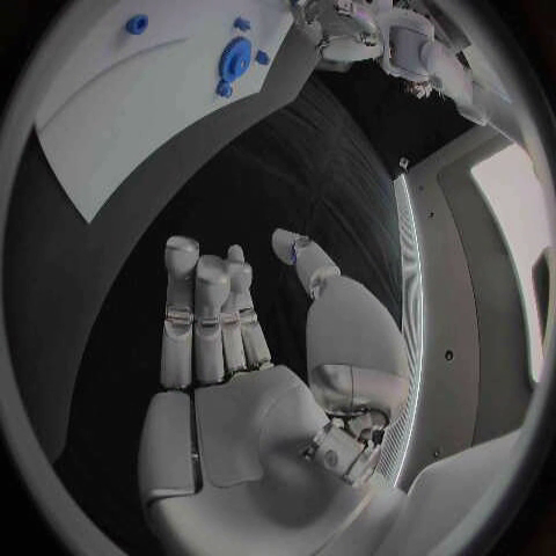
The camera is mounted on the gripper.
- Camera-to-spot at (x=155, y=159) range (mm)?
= 157
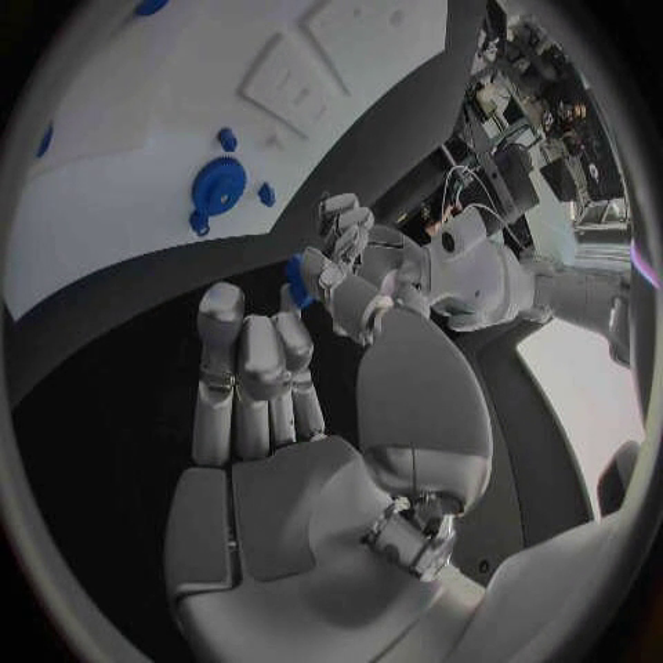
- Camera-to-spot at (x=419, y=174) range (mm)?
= 1059
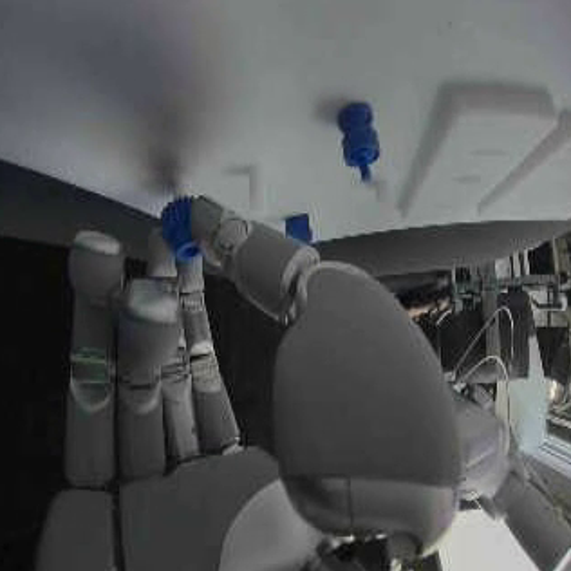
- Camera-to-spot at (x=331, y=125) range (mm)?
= 92
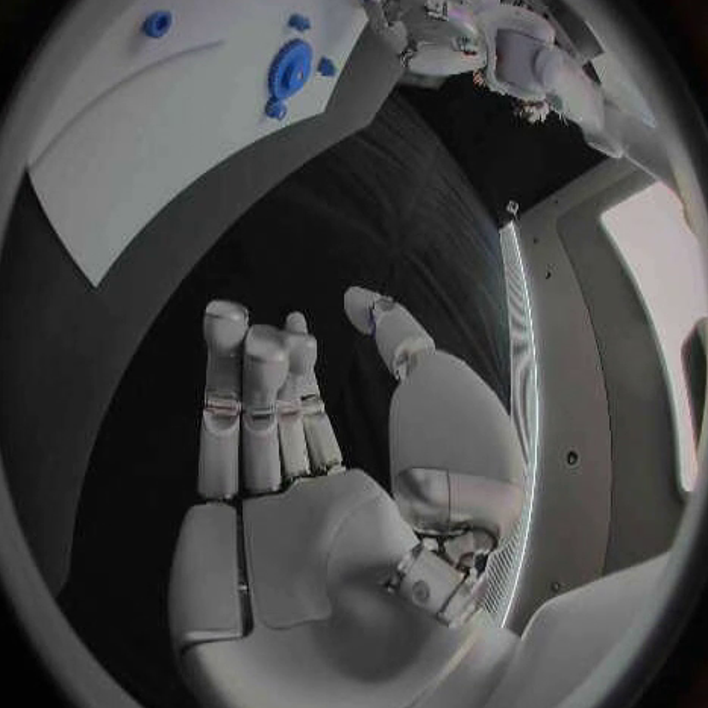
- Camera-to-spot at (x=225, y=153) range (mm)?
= 154
